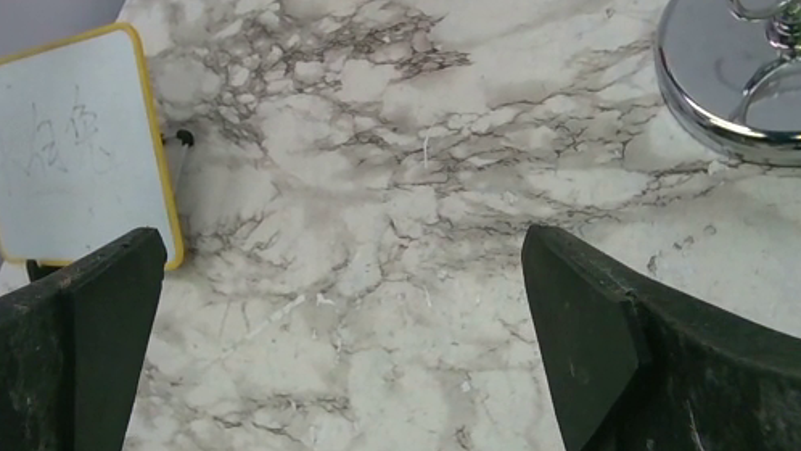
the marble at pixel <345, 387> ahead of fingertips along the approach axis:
8 cm
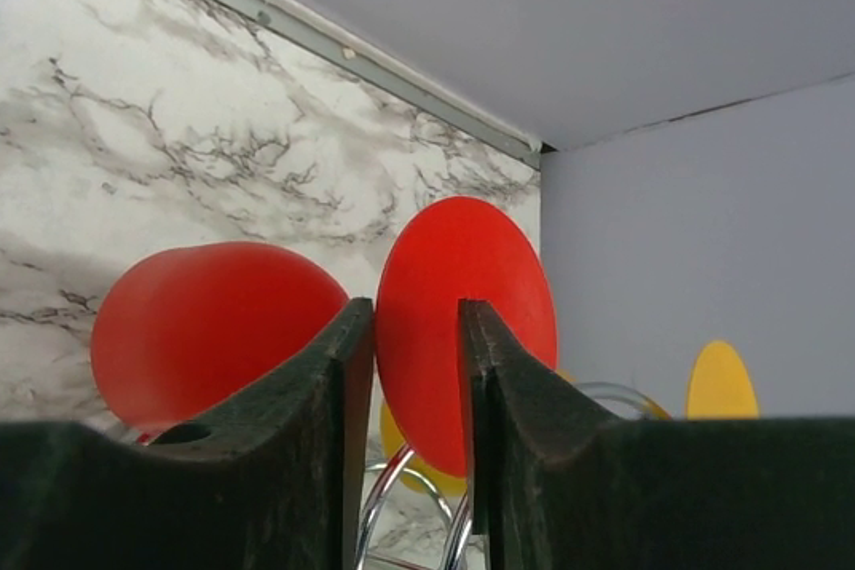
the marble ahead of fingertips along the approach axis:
19 cm
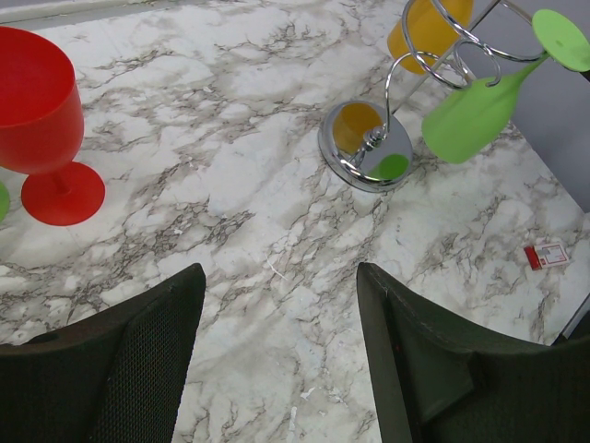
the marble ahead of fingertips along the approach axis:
36 cm
